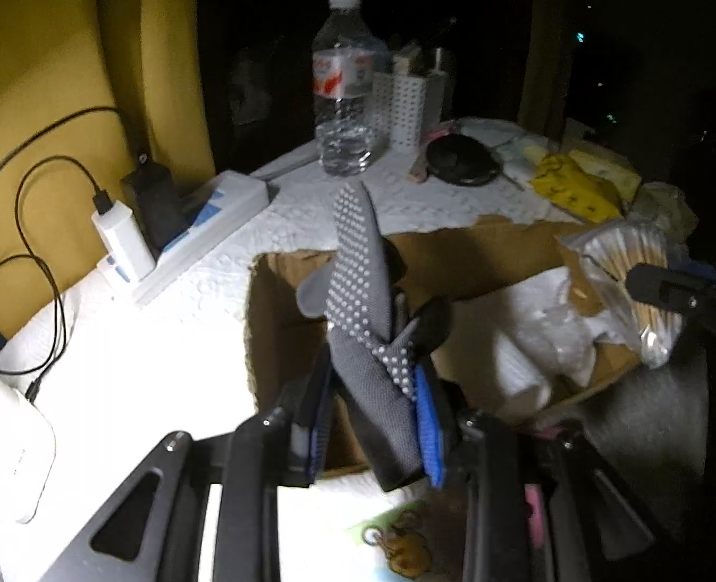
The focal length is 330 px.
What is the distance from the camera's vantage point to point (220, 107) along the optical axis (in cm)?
32.8

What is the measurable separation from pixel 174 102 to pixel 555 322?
0.353 metres

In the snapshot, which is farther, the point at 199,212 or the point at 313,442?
the point at 199,212

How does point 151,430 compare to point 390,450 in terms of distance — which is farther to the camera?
point 151,430

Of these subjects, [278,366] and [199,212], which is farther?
[199,212]

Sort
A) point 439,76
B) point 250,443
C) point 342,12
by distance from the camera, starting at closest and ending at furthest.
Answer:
1. point 250,443
2. point 342,12
3. point 439,76

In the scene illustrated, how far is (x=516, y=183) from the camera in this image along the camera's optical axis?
390 mm

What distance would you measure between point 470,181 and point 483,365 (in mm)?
278

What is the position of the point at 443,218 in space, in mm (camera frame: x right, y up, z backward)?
(91, 77, -332)

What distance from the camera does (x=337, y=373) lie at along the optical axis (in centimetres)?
10.9

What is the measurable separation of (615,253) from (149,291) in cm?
32.6

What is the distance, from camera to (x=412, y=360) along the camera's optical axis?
10.6cm

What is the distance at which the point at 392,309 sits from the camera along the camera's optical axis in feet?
0.368

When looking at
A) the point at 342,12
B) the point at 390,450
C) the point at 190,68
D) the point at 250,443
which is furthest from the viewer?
the point at 342,12

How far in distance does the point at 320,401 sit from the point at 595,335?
199 mm

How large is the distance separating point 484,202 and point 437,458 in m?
0.346

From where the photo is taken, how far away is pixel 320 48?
269 mm

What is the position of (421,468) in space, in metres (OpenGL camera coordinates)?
(0.021, -0.059, -0.095)

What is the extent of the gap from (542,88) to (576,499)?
2.969ft

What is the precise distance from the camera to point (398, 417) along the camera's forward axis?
0.100 meters

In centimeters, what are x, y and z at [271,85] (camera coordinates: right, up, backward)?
(-16.5, 37.7, -50.4)

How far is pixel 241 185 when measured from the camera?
32.0 centimetres

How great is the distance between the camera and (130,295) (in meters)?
0.222
